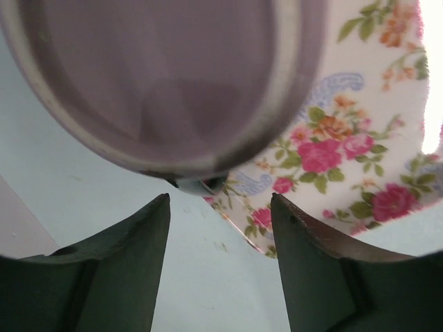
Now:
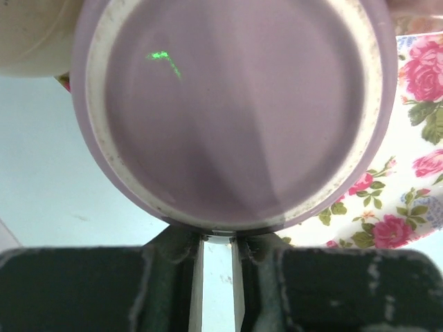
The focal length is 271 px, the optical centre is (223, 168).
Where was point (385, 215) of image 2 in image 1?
[387, 184]
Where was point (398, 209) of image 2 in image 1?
[402, 177]
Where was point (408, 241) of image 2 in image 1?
[410, 212]
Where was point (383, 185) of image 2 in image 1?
[386, 149]
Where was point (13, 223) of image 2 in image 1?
[15, 182]
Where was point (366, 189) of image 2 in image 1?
[366, 154]
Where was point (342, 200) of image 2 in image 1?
[339, 166]
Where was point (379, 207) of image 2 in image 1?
[381, 175]
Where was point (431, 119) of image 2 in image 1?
out of view
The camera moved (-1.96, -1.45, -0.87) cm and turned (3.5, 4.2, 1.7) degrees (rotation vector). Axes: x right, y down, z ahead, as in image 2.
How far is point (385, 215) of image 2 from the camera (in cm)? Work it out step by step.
Match in image 1: (387, 184)
Lens distortion: small
With the camera's turn undone = (387, 184) rotated by (-3.5, -4.2, -1.7) degrees = (362, 195)
Parallax in x = 362 − 385 = -23 px
Pixels from centre = 362 − 223 = 139 px
Depth = (focal length × move right − pixels from centre × move ahead) / parallax = (271 × (-1.96) − 139 × (-0.87)) / (-23) = (-531.16 − (-120.93)) / (-23) = -410.23 / (-23) = 17.8 cm
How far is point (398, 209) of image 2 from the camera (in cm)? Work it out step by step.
Match in image 1: (402, 177)
Lens distortion: small
With the camera's turn undone = (402, 177) rotated by (-3.5, -4.2, -1.7) degrees = (376, 188)
Parallax in x = 376 − 398 = -22 px
Pixels from centre = 376 − 223 = 153 px
Depth = (focal length × move right − pixels from centre × move ahead) / parallax = (271 × (-1.96) − 153 × (-0.87)) / (-22) = (-531.16 − (-133.11)) / (-22) = -398.05 / (-22) = 18.1 cm
